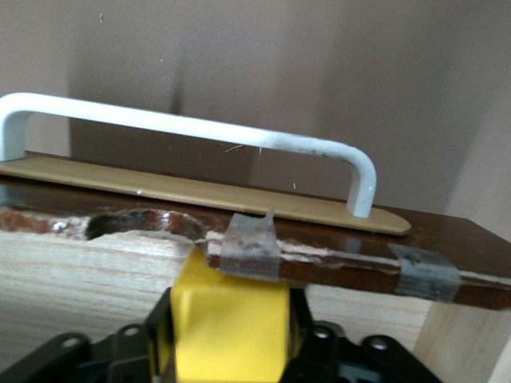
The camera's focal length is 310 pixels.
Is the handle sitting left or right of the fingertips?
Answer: left
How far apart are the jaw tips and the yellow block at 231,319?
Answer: 0.038 meters
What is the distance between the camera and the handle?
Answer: 0.124 meters
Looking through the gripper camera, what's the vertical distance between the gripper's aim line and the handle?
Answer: up: 0.099 meters
